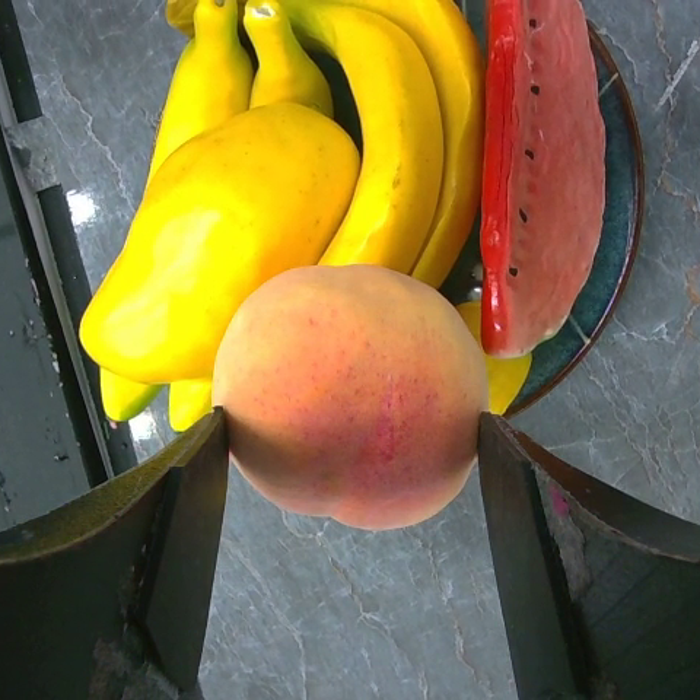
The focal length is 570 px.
[INFO] TCP lateral offset to the dark round plate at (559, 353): right: 8.3 centimetres
[INFO] jaw tip to the peach distance: 1.7 centimetres
[INFO] the yellow oblong fruit at (247, 203) left/right of gripper: left
[INFO] the yellow oblong fruit at (247, 203) approach depth from the jaw tips: 7.3 centimetres
[INFO] lateral move to align with the red watermelon slice: right: 6.3 centimetres
[INFO] gripper approach offset of the dark round plate: 7.0 centimetres
[INFO] remaining end effector advance to the red watermelon slice: 9.7 centimetres
